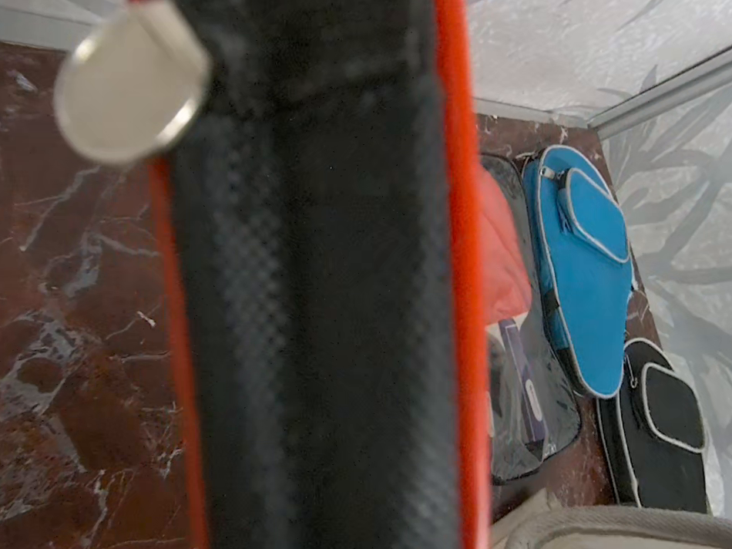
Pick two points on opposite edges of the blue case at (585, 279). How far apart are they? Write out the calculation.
Actual size ≈ 27.8 cm
Edges: (567, 147), (602, 398)
Size in the image = sqrt((602 - 567)^2 + (398 - 147)^2) = 253 px
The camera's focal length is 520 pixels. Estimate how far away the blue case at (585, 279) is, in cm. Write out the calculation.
Depth = focal length * actual size / size in the image = 520 * 27.8 / 253 = 57.1 cm
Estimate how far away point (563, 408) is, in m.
0.49
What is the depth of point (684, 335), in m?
0.78
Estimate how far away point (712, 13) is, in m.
0.58
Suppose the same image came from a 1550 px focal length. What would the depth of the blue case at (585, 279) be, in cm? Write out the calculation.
Depth = focal length * actual size / size in the image = 1550 * 27.8 / 253 = 170.3 cm
